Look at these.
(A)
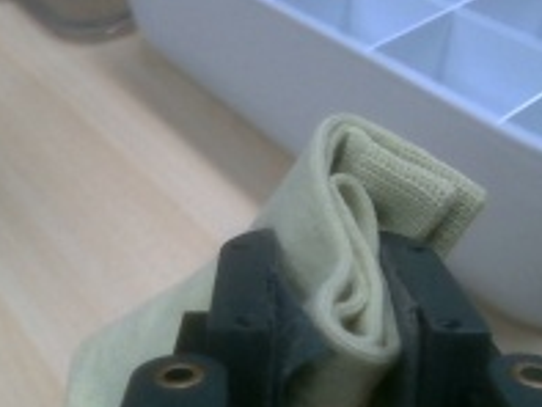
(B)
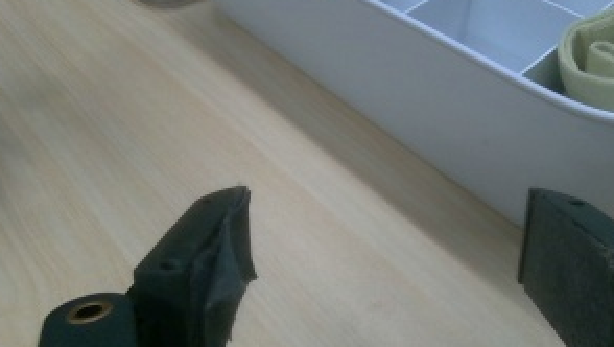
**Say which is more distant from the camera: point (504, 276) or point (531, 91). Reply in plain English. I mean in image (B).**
Given point (504, 276) and point (531, 91), the farther one from the lens is point (504, 276).

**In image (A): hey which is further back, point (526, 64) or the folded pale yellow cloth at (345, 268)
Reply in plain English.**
Of point (526, 64) and the folded pale yellow cloth at (345, 268), the one farther from the camera is point (526, 64).

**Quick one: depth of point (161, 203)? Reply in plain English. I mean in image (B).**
The picture puts point (161, 203) at a depth of 0.227 m.

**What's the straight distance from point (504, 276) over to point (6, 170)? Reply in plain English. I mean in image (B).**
Point (504, 276) and point (6, 170) are 0.256 m apart.

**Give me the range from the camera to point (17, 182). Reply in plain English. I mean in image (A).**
From where the picture was taken, point (17, 182) is about 0.280 m away.

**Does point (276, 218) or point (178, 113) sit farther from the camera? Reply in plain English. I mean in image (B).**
In terms of distance to the camera, between point (276, 218) and point (178, 113) the larger belongs to point (178, 113).

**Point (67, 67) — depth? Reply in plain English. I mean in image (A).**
The distance from the camera to point (67, 67) is 0.347 m.

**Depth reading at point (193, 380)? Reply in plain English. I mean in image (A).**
Point (193, 380) is at a depth of 0.065 m.

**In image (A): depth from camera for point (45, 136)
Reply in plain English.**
Looking through the camera, point (45, 136) is about 0.304 m away.

